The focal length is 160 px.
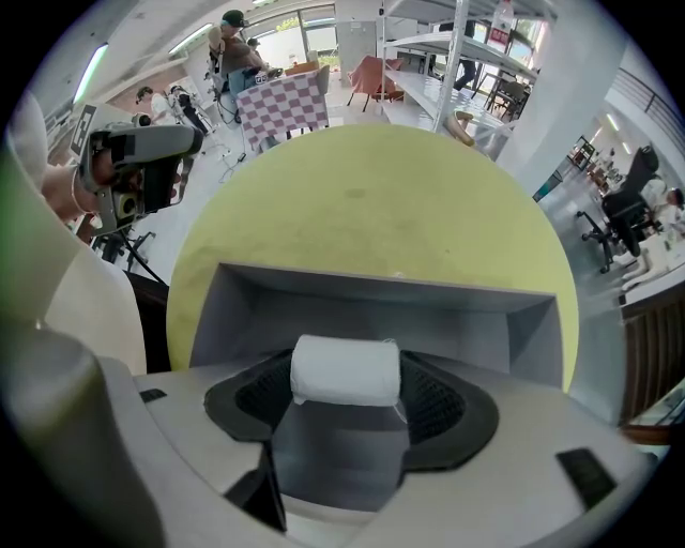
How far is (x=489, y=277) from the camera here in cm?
13.6

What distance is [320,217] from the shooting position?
0.178 metres

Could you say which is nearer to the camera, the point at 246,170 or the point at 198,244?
the point at 198,244

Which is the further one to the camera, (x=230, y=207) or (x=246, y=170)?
(x=246, y=170)

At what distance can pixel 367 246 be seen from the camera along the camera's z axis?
15.9 centimetres

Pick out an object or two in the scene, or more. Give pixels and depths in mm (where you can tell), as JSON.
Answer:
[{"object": "small white roll", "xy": [345, 370]}, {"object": "open grey box", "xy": [374, 311]}, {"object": "round yellow-green table", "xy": [365, 203], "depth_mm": 179}]

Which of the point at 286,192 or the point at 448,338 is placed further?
the point at 286,192

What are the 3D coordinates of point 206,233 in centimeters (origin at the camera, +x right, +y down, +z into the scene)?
(-19.9, -5.7, 19.1)

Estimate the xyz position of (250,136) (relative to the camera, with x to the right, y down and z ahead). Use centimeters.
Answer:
(-81.1, -120.8, 106.0)

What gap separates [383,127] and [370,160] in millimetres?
130

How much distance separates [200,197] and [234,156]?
0.707m

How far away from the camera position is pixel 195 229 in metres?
0.199

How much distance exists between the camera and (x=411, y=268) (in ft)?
0.482

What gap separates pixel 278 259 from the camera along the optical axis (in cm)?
16.3

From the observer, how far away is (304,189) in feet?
0.648

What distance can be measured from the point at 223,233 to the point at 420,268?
0.243 metres

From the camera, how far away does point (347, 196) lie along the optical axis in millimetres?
186

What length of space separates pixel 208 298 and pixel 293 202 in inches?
5.85
